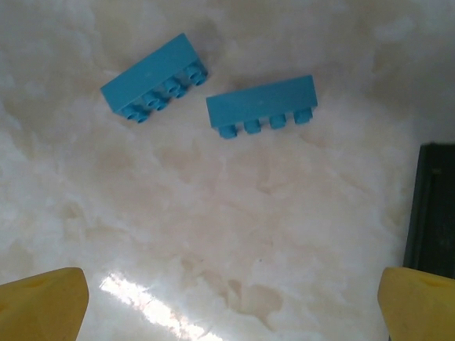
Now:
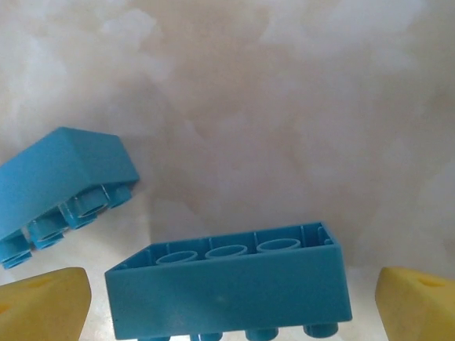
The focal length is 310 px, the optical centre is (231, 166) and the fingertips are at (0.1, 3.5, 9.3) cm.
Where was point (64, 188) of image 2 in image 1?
[182, 62]
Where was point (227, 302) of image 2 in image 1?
[264, 103]
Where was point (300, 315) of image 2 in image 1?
[295, 104]
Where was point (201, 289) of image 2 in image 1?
[251, 99]
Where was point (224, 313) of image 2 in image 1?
[262, 108]
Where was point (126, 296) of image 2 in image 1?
[217, 105]
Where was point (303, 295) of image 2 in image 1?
[296, 96]
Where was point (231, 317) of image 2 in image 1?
[265, 109]
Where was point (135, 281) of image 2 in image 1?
[221, 98]
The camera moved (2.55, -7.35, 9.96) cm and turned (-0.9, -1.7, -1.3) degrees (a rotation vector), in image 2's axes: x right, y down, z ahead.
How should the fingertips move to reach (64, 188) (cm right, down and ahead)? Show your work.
Same point in image 1: (182, 62)
Lens distortion: small
Without the rotation = (182, 62) rotated by (0.9, 1.7, 1.3) degrees = (194, 56)
Disparity in y = 56 - 188 = -132 px
Pixels from centre = 56 - 166 = -110 px
Depth = (focal length * move down - pixels from centre * move ahead) / disparity = (310 * (-7.35) - (-110) * 9.96) / (-132) = (-2278.5 - (-1095.6)) / (-132) = -1182.9 / (-132) = 9.0 cm
Right of the camera = (x - centre x) * depth / focal length = (64 - 231) * 9.0 / 310 = -4.8 cm
Down from the camera = (y - centre y) * depth / focal length = (188 - 166) * 9.0 / 310 = 0.6 cm
Offset = (right, down, depth) - fingertips = (-4.8, 0.6, 9.0) - (0.1, 3.5, 9.3) = (-4.9, -2.9, -0.3) cm
Would closing now pinch that exact spot? no
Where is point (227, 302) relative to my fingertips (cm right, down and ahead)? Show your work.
Same point in image 1: (264, 103)
Lens distortion: small
Without the rotation = (264, 103) rotated by (0.9, 1.7, 1.3) degrees = (275, 99)
Disparity in y = 99 - 302 = -203 px
Pixels from centre = 99 - 166 = -67 px
Depth = (focal length * move down - pixels from centre * move ahead) / disparity = (310 * (-7.35) - (-67) * 9.96) / (-203) = (-2278.5 - (-667.32)) / (-203) = -1611.18 / (-203) = 7.9 cm
Right of the camera = (x - centre x) * depth / focal length = (227 - 231) * 7.9 / 310 = -0.1 cm
Down from the camera = (y - centre y) * depth / focal length = (302 - 166) * 7.9 / 310 = 3.5 cm
Offset = (right, down, depth) - fingertips = (-0.1, 3.5, 7.9) - (0.1, 3.5, 9.3) = (-0.2, 0.0, -1.4) cm
Would closing now pinch that exact spot? yes
